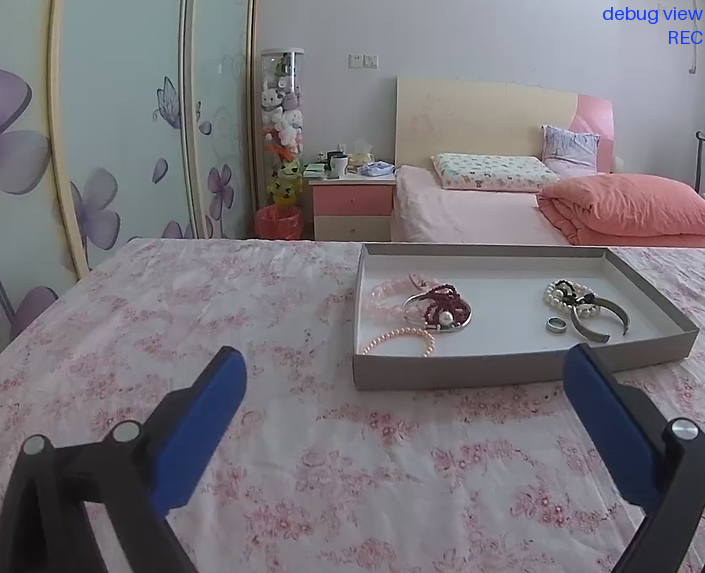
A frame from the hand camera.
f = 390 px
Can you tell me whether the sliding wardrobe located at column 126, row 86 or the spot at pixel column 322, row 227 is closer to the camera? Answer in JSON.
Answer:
{"value": "sliding wardrobe located at column 126, row 86"}
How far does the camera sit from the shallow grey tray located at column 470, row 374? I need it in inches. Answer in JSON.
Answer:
{"value_in": 10.8}
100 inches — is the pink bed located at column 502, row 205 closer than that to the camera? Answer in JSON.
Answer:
{"value": true}
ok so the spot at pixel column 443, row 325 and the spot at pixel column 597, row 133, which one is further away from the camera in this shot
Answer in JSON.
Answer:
{"value": "spot at pixel column 597, row 133"}
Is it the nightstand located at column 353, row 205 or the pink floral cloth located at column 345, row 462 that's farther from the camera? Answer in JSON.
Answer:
{"value": "nightstand"}
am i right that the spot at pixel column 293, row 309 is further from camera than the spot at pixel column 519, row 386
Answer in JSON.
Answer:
{"value": true}
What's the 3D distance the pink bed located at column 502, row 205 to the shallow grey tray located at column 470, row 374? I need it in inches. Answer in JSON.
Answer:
{"value_in": 61.4}
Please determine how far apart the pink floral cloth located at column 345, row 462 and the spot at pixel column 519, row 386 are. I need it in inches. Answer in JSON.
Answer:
{"value_in": 5.9}
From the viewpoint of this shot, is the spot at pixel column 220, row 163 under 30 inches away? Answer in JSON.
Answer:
{"value": false}
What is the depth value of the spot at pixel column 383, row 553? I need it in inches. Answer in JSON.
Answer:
{"value_in": 6.8}
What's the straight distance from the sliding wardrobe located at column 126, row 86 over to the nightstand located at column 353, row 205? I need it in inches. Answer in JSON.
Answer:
{"value_in": 53.1}
